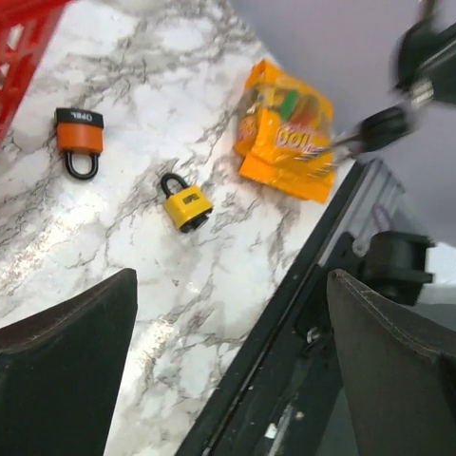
In this image, the farther of the black shackle at (168, 179) and the orange crinkled snack packet at (286, 132) from the gripper's fingertips is the orange crinkled snack packet.
Since the orange crinkled snack packet at (286, 132) won't move, the orange padlock at (79, 137) must go to the right in the image to meet it.
